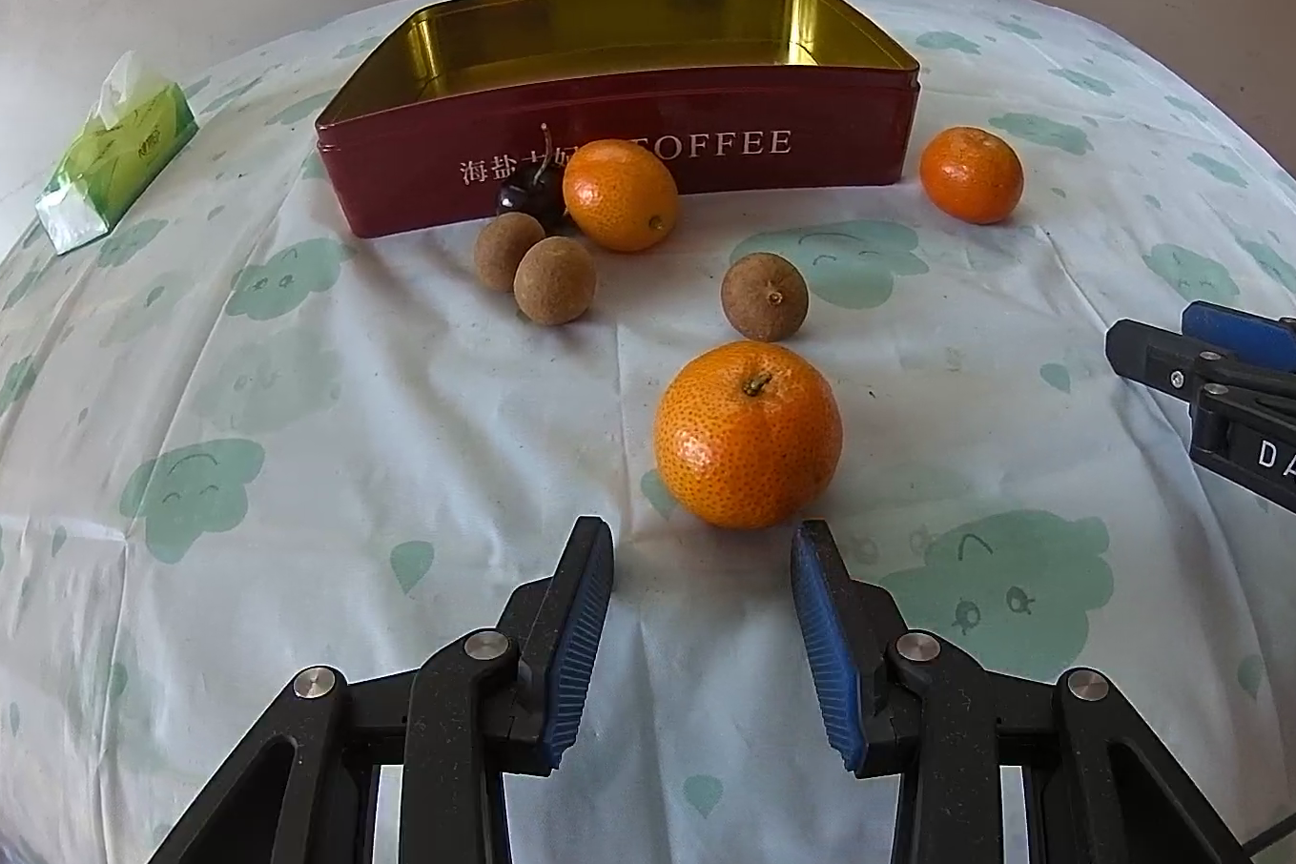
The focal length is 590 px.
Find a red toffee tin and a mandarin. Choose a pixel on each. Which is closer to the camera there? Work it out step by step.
Red toffee tin: pixel (838, 131), depth ≈ 20.2 cm
Mandarin: pixel (749, 434), depth ≈ 11.3 cm
Depths: 11.3 < 20.2
Closer to the camera: mandarin
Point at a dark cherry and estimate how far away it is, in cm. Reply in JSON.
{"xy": [529, 196], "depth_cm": 18.3}
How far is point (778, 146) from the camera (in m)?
0.205
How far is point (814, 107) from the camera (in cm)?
19.4
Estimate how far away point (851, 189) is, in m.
0.221
